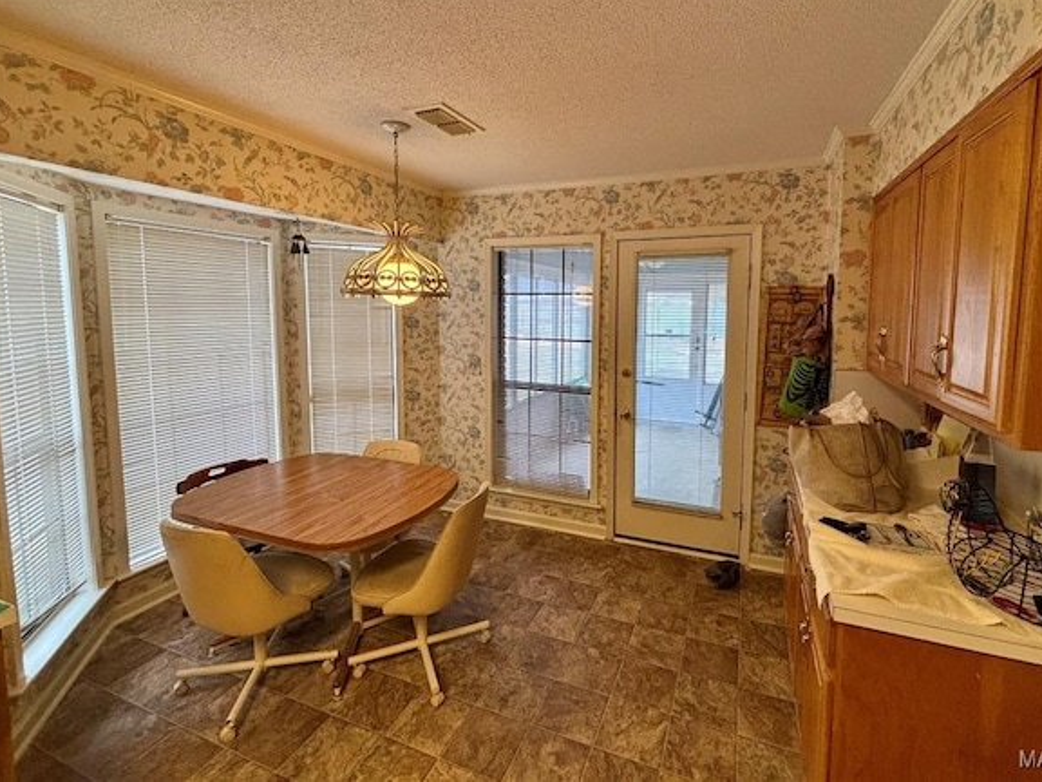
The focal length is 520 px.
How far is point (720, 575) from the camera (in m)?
3.055
